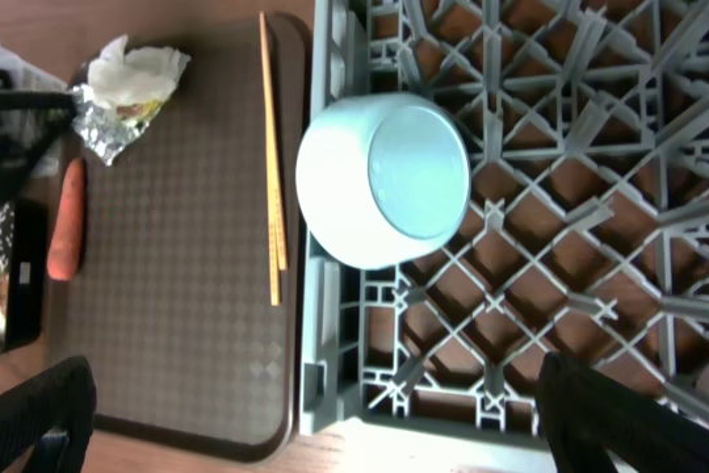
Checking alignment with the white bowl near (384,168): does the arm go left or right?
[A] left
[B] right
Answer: [B] right
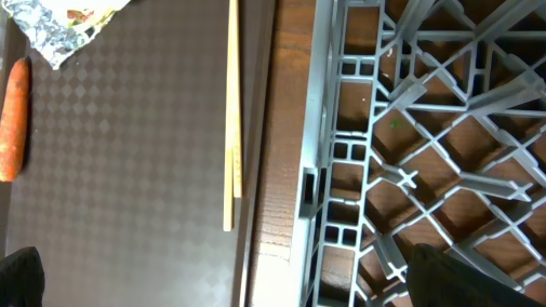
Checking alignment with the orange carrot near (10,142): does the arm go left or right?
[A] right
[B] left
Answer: [B] left
